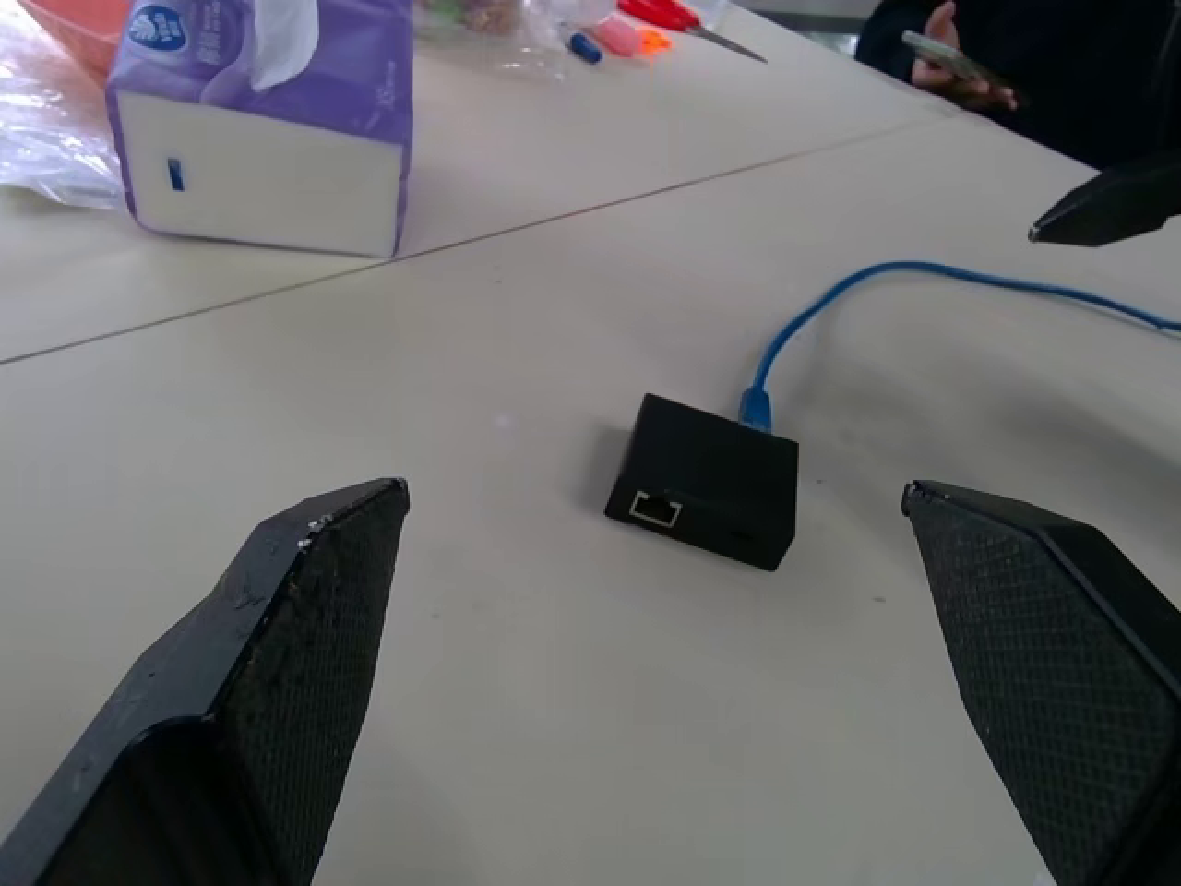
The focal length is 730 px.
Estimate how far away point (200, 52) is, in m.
0.232
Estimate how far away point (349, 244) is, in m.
0.280
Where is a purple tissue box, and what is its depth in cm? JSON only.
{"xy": [268, 115], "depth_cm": 23.6}
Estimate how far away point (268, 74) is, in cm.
23.1
